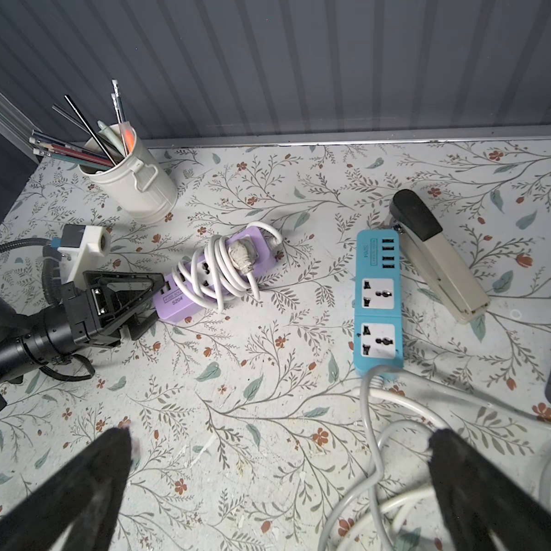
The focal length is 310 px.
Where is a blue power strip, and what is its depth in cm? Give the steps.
Location: (377, 276)
Endpoints: (354, 302), (401, 302)
Apparent size = 401 - 354 = 47 px
Actual size ~ 4.9 cm
Distance = focal length * actual size / apparent size = 310 * 4.9 / 47 = 32.3 cm
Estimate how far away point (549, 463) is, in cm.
27.1
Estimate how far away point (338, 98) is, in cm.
47.0
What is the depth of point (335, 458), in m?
0.313
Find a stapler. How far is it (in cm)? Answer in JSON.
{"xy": [450, 280], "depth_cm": 31.9}
